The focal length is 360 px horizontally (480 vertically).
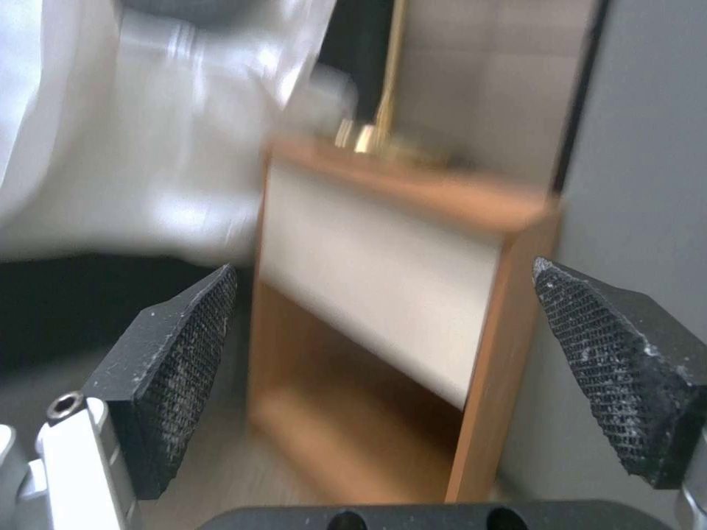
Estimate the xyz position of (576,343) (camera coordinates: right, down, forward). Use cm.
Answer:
(6.2, 1.7, 9.9)

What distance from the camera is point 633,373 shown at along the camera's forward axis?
0.079 m

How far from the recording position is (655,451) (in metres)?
0.075

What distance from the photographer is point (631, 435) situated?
8.0cm

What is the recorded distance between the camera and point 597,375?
9.1 centimetres

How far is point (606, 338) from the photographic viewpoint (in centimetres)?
8.7

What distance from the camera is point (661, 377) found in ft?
0.238

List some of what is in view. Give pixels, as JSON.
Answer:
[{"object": "wooden nightstand", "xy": [412, 296]}]

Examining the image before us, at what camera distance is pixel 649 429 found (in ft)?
0.248

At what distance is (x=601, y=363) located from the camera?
0.292 feet

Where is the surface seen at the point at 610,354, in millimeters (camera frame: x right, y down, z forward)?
(62, 16, 86)
